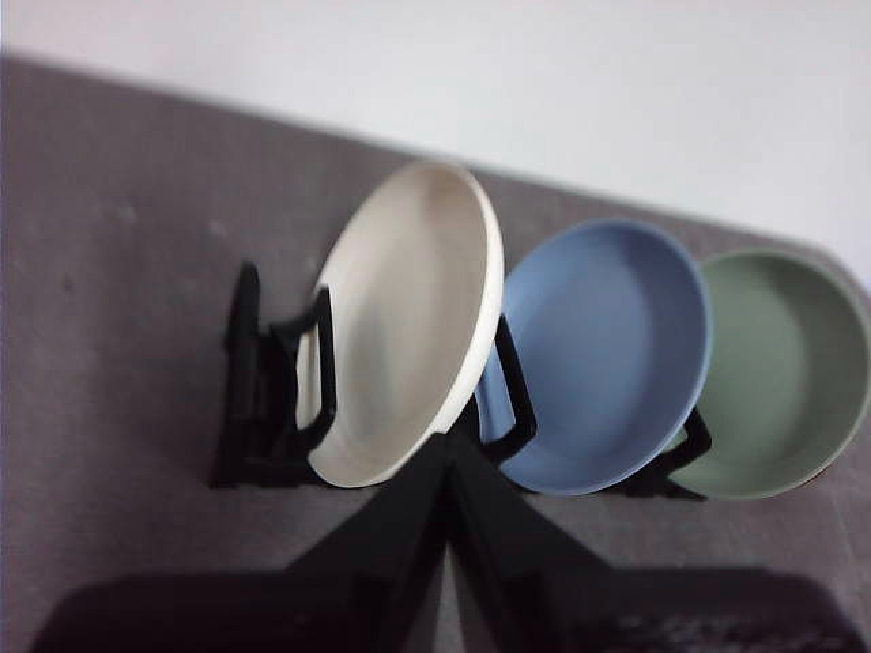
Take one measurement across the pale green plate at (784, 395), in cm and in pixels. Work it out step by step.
Real size ~ 18.0 cm
Opposite edges: (760, 497), (796, 258)
Size in the image = sqrt((796 - 760)**2 + (497 - 258)**2) = 242 px
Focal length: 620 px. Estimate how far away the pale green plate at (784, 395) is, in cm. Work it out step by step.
Depth = focal length * real size / size in the image = 620 * 18.0 / 242 = 46.1 cm
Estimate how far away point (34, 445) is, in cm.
35.9
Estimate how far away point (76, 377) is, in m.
0.396
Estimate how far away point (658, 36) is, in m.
0.671
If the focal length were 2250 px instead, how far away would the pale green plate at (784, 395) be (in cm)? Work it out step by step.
Depth = focal length * real size / size in the image = 2250 * 18.0 / 242 = 167.4 cm
